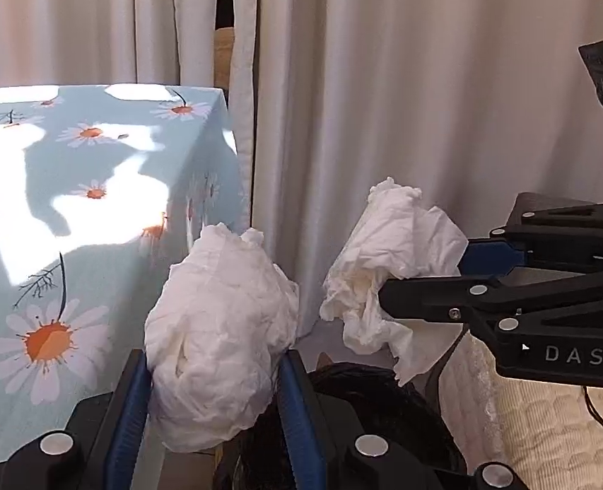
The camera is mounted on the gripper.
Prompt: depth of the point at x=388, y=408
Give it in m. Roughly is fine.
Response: 0.51 m

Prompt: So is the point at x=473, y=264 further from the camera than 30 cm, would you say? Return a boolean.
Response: False

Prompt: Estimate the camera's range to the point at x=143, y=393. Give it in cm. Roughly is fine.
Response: 10 cm

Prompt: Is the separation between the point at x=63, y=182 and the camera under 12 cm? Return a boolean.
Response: False

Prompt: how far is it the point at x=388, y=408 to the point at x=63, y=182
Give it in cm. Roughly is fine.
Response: 44 cm

